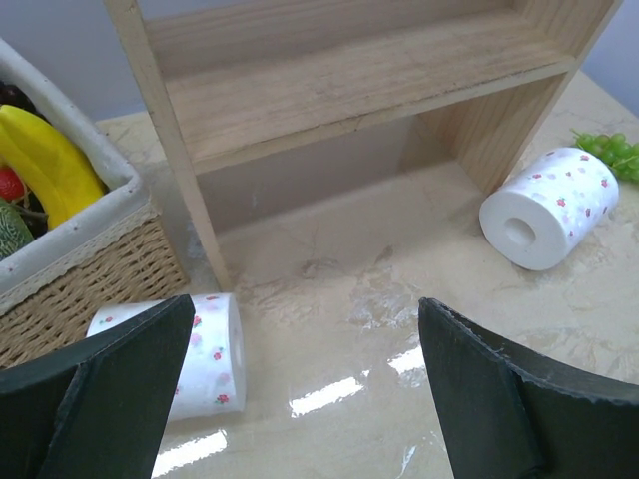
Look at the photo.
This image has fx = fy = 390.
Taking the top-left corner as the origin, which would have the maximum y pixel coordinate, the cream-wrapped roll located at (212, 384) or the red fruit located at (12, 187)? The cream-wrapped roll.
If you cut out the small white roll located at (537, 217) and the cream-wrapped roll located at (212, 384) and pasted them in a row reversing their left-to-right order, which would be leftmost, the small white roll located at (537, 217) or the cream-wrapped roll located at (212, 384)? The small white roll.
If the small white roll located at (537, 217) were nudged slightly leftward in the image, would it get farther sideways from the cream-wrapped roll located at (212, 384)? No.
